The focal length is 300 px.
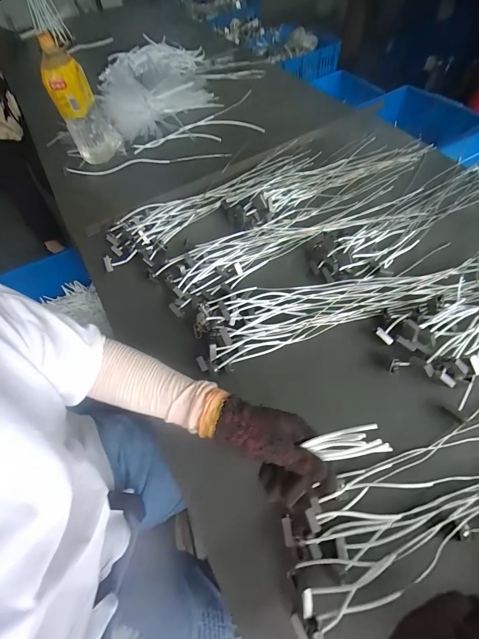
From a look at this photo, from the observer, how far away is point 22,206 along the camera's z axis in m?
1.314

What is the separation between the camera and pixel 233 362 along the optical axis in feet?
1.755

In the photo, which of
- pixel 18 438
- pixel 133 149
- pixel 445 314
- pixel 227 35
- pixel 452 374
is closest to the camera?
pixel 18 438

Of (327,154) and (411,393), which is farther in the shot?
(327,154)

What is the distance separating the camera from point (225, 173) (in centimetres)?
81.5

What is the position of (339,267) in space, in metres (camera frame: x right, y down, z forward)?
(0.211, -0.109, 0.626)

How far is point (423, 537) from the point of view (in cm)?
38.7

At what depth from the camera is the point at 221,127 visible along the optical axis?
0.963 meters

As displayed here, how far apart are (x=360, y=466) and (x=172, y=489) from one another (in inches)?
12.39

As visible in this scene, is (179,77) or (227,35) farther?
(227,35)

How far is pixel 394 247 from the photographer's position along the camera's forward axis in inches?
26.42

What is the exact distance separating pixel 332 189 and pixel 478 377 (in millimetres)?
561

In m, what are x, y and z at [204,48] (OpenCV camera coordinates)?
(-0.132, -1.013, 1.114)

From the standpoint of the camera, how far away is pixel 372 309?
0.586 m

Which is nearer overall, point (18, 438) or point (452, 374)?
point (18, 438)

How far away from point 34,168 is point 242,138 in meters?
0.992

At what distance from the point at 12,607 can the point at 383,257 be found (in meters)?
0.726

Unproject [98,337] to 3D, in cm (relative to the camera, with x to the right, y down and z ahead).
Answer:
(-18.5, 2.4, 39.0)

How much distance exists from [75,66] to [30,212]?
888 mm

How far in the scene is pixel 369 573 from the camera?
1.218ft

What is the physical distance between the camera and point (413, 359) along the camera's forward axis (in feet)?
1.700

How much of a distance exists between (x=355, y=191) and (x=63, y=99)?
758 millimetres

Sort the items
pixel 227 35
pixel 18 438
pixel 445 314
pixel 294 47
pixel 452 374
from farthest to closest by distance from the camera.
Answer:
pixel 294 47, pixel 227 35, pixel 445 314, pixel 452 374, pixel 18 438
